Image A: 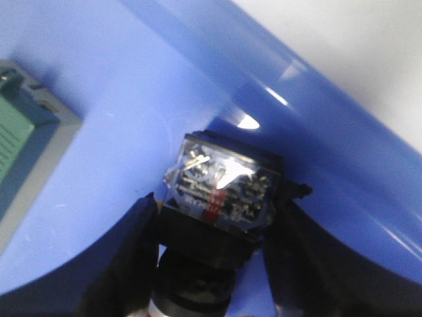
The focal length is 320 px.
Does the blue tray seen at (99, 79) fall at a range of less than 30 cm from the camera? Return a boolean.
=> True
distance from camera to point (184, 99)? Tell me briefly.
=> Approximately 13.1 cm.
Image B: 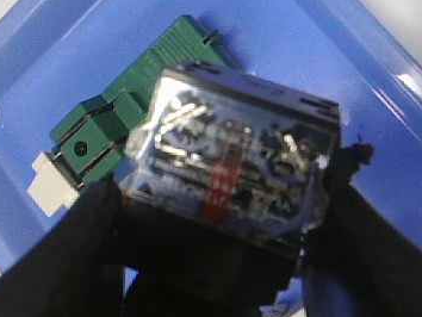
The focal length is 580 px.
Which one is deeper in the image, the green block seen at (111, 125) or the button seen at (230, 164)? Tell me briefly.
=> Farther: the green block
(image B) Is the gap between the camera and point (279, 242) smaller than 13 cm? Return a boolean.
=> True
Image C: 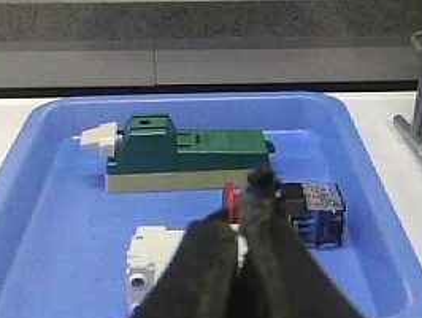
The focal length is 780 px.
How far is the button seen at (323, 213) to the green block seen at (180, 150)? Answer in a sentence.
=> I get 12.5 cm.
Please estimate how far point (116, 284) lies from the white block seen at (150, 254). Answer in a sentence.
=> I get 5.3 cm.
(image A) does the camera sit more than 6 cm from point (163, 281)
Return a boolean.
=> True
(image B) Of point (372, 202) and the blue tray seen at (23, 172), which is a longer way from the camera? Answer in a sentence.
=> The blue tray seen at (23, 172) is further away.
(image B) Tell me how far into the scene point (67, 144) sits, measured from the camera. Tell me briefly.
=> Maybe 32.0 cm.
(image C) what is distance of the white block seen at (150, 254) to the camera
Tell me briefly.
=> 43.3 cm.
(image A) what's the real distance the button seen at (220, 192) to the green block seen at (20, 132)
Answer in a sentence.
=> My estimate is 7.6 cm.
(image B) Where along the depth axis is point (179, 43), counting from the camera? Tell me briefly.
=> About 31.1 cm from the camera.
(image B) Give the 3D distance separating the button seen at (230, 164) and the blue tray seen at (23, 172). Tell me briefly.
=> About 30.5 cm, straight-line.
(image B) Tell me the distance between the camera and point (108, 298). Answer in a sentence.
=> Its depth is about 10.3 cm.
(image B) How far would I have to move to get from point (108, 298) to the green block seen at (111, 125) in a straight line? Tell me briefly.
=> Looks like 22.1 cm.
